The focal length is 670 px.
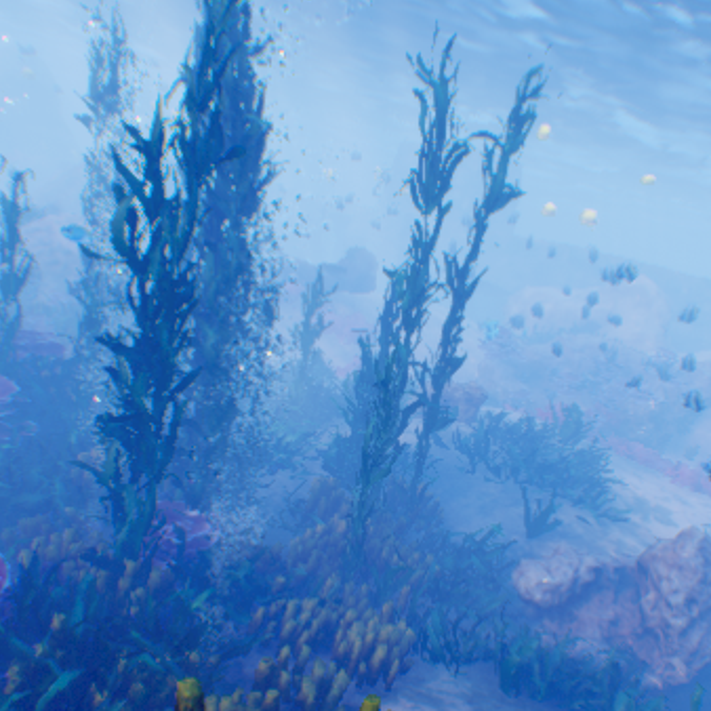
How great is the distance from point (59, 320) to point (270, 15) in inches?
739

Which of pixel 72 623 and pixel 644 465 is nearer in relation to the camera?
pixel 72 623

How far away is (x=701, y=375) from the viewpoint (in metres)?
24.3

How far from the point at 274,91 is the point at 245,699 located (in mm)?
54042

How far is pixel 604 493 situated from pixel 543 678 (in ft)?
23.3

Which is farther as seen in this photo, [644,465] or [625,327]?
[625,327]

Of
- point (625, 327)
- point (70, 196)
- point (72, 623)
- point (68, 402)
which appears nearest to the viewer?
point (72, 623)

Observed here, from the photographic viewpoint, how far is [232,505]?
12.2m

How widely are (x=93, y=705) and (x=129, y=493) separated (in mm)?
2541

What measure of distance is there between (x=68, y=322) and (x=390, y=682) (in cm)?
1575

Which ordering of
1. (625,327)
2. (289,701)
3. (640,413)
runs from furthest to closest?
(625,327), (640,413), (289,701)

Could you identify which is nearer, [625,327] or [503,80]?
[625,327]

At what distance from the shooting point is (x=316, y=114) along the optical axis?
6350cm

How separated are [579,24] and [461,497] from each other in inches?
636

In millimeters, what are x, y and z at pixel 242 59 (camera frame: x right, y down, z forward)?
(-1405, -3732, 9460)

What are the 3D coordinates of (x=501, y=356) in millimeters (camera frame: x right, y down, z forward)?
(5625, 175, 25432)

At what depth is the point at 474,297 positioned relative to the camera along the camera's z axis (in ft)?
136

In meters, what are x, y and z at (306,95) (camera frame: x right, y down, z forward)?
(-3.39, -18.76, 53.44)

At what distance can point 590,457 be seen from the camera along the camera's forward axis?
1709 centimetres

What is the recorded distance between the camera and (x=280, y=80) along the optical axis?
162 feet

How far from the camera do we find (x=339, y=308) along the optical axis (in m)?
28.6

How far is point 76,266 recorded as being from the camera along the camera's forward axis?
2237 centimetres

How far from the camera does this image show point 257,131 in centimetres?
922
